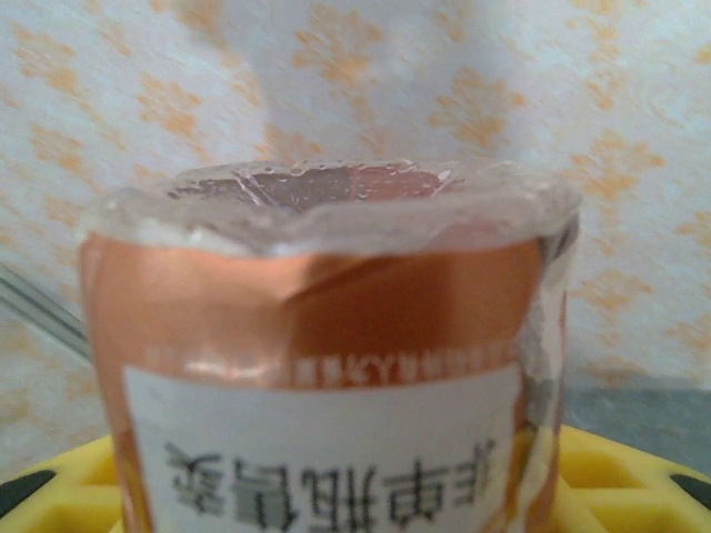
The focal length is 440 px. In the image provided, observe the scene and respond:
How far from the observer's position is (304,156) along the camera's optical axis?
326 mm

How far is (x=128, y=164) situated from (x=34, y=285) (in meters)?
0.36

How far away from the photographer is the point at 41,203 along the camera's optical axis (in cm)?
45.2

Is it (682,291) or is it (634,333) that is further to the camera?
(634,333)

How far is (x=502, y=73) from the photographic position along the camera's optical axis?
249mm

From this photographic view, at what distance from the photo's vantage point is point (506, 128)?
0.894 ft

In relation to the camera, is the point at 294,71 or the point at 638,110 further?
the point at 294,71

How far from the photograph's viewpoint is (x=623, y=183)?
0.924ft

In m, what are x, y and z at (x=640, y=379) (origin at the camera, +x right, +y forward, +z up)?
(0.282, 0.432, -0.117)

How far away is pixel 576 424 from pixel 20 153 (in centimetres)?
60.4

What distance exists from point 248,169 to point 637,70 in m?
0.27

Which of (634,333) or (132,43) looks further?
(634,333)

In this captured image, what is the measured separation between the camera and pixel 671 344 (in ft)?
1.26

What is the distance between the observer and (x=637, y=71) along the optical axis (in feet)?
0.76

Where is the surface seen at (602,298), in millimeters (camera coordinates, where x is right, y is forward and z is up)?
(204, 363, -30)

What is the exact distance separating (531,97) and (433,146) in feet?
0.22

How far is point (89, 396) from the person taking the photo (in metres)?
0.69

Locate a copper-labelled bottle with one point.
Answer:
(322,366)
